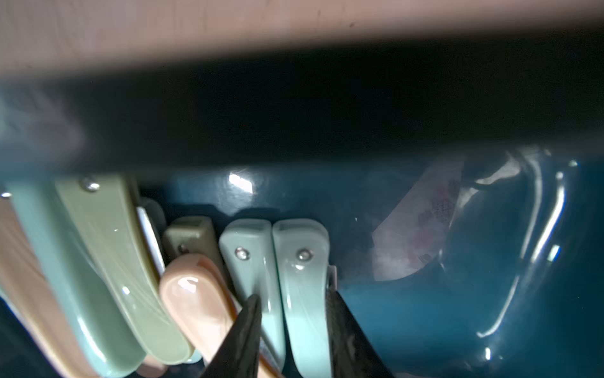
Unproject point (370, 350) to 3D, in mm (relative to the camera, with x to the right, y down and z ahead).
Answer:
(20, 44, 64)

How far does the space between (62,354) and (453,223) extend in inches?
6.35

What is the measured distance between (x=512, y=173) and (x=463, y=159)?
0.018 m

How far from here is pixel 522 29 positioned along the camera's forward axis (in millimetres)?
62

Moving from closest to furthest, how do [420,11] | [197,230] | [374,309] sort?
[420,11] < [197,230] < [374,309]

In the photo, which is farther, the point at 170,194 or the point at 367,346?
the point at 170,194

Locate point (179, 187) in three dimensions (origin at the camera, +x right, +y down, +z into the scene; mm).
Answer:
(-50, -1, 86)

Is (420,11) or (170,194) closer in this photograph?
(420,11)

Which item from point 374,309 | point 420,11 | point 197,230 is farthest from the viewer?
point 374,309

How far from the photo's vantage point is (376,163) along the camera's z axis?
78 millimetres

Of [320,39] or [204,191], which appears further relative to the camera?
[204,191]

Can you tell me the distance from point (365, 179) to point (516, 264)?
0.073 meters

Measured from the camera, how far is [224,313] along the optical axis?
0.081 m

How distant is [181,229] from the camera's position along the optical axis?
3.25 inches

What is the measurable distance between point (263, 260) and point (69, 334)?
3.21 inches

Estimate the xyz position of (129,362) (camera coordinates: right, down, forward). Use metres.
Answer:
(-0.073, 0.069, 0.089)

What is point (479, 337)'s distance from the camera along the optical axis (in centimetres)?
11.0

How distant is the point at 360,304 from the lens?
0.353ft

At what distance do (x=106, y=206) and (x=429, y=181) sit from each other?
0.374 feet

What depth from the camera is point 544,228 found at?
83 millimetres

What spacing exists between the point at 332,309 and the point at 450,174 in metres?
0.064

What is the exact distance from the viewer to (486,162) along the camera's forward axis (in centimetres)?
7.7

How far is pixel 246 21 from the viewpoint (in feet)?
0.209
